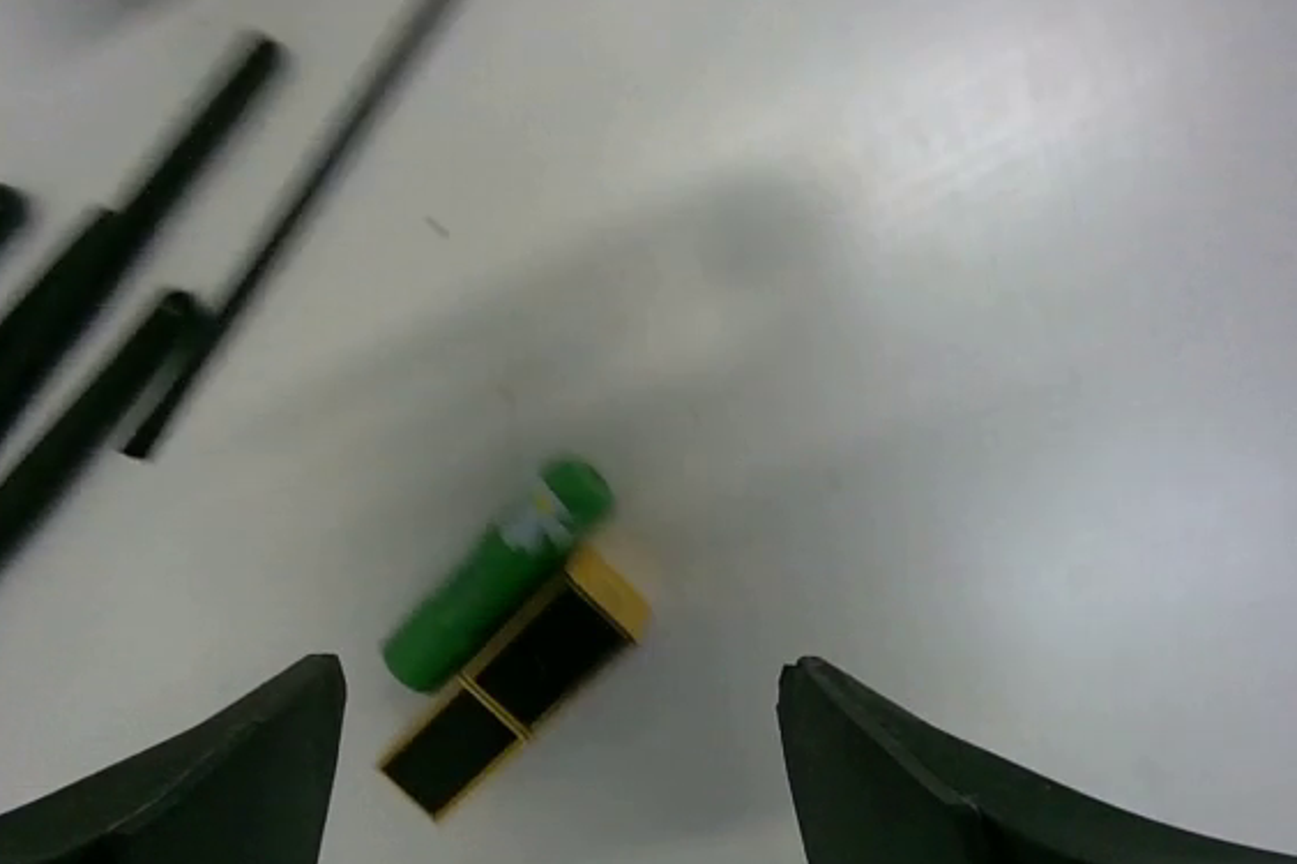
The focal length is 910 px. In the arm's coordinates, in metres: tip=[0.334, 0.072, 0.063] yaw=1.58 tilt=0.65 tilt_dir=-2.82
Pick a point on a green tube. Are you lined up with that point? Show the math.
Green tube: at (526, 544)
Spot straight below the gripper: (632, 558)
Error right in the picture ≈ -0.020 m
Error up in the picture ≈ 0.007 m
Picture right, in the arm's axes = (cos(yaw), sin(yaw)) = (cos(1.58), sin(1.58)) = (-0.009, 1.000)
Picture up, in the arm's axes = (-sin(yaw), cos(yaw)) = (-1.000, -0.009)
Move = error right × picture right + error up × picture up = -0.020 × (-0.009, 1.000) + 0.007 × (-1.000, -0.009) = (-0.007, -0.020) m
New position = tip + move = (0.334, 0.072) + (-0.007, -0.020) = (0.327, 0.052) m
Length of the move = √((-0.007)² + (-0.020)²) = 0.021 m
Lined up (within 0.02 m)? 0.021 ≥ 0.02, so no
